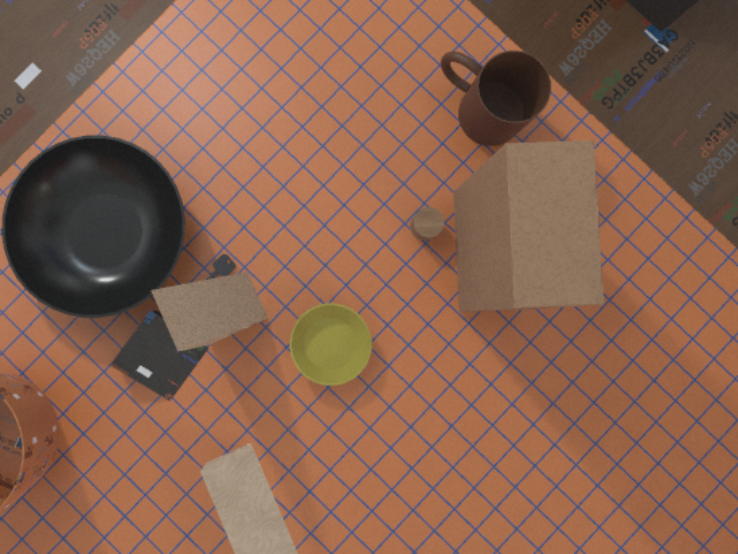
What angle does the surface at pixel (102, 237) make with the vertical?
90°
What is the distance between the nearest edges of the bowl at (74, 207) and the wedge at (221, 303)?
2.2 cm
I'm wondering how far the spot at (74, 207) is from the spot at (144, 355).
17.6 cm
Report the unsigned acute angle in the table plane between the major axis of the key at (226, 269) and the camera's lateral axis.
42°
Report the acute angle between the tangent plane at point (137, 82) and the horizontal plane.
0°
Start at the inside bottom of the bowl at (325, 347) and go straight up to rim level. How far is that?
1.8 cm
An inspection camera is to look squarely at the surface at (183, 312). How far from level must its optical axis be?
20°
